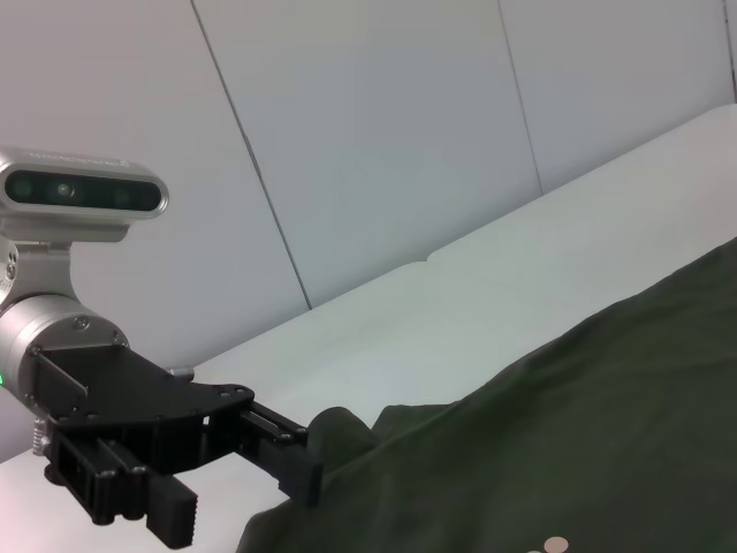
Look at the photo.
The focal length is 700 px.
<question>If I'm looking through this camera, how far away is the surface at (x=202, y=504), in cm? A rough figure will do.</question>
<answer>Its depth is about 57 centimetres.</answer>
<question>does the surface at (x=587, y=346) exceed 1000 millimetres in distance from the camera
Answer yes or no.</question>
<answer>No.</answer>
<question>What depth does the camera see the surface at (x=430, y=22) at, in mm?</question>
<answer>It's roughly 900 millimetres from the lens.</answer>
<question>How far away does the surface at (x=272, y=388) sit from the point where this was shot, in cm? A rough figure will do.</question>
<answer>The camera is 73 centimetres from the surface at (x=272, y=388).</answer>
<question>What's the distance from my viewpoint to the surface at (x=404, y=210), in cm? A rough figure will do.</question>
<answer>Estimated at 95 centimetres.</answer>
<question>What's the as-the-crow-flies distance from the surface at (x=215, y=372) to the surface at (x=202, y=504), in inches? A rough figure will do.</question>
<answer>Just about 10 inches.</answer>
